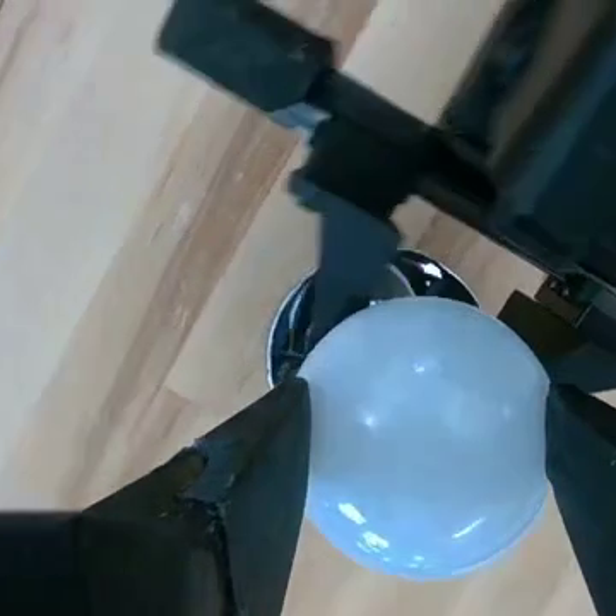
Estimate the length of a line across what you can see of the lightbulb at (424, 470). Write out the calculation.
Real size ≈ 5.6 cm
Edge pixels: (424, 298), (424, 579)
Size in the image = 579 − 298 = 281 px
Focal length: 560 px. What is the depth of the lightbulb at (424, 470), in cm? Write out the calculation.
Depth = focal length × real size / size in the image = 560 × 5.6 / 281 = 11.2 cm
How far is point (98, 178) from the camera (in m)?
0.218
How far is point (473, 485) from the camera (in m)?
0.104
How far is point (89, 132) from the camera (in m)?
0.216
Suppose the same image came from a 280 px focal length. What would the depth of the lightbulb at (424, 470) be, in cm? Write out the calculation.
Depth = focal length × real size / size in the image = 280 × 5.6 / 281 = 5.6 cm
